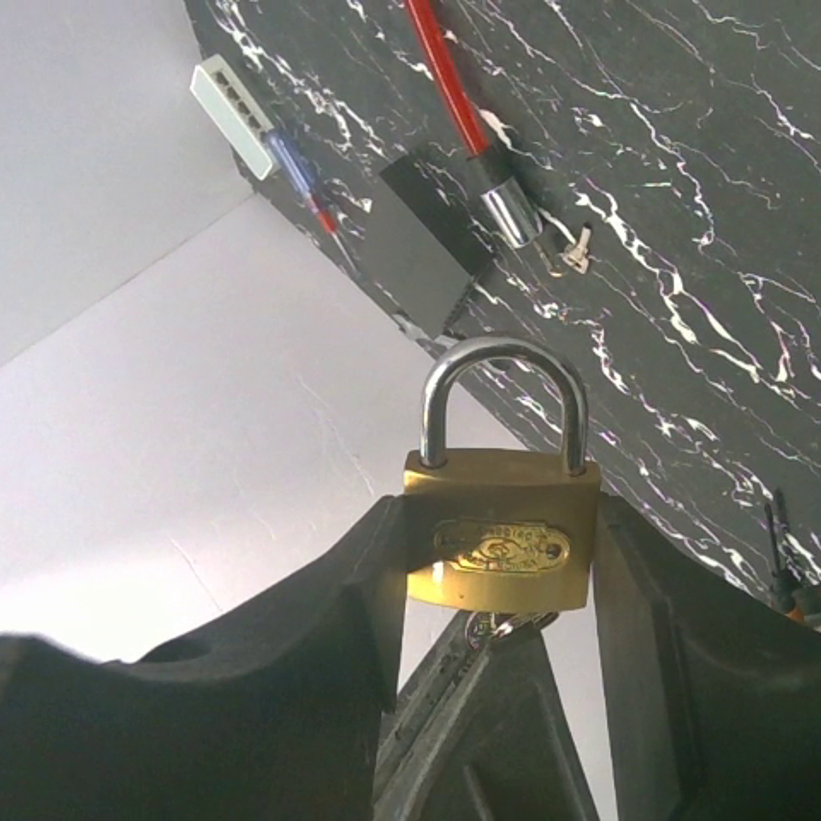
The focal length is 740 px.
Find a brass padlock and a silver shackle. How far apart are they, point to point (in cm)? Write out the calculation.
Brass padlock: at (502, 503), depth ~ 13.7 cm
Silver shackle: at (471, 351), depth ~ 13.9 cm
Gap in the image plane ~ 2.9 cm
Depth gap = 13.9 - 13.7 = 0.2 cm
Distance = sqrt(gap in the image plane**2 + depth gap**2) = sqrt(2.9**2 + 0.2**2) = 2.9 cm
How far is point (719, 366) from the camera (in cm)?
43.6
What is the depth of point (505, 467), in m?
0.14
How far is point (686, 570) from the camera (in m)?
0.10
